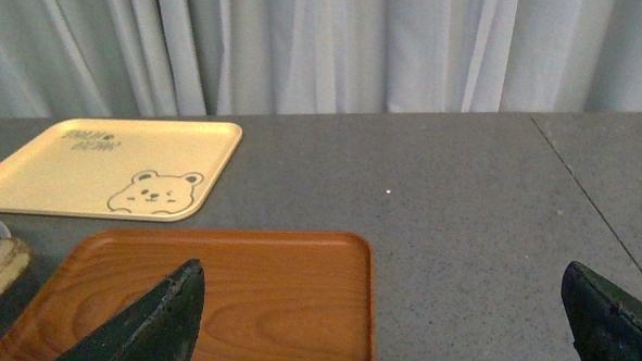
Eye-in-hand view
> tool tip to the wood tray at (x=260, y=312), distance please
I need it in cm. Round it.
My estimate: 31 cm.
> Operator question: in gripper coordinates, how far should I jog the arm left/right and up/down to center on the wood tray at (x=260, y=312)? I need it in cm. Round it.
You'd move 9 cm left and 22 cm down.
